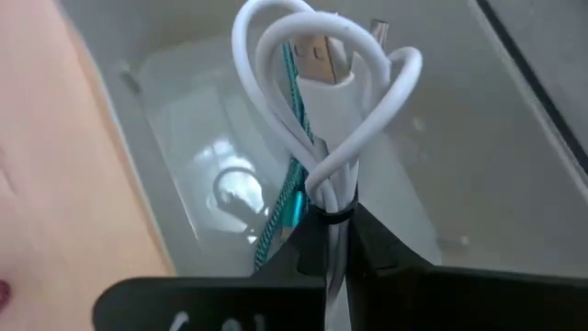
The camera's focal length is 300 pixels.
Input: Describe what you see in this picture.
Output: A dark gripper is at the bottom of the view, near a looped white cable and a teal cord over a pale grey container.
Input: Relative to the camera, is the point at (410,236) nearer than the point at pixel (321,68)?
Output: Nope
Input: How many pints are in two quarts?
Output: Four pints
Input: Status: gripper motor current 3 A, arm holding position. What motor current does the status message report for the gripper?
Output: The gripper motor current is reported as 3 A.
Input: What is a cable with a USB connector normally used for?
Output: Charging devices or transferring data
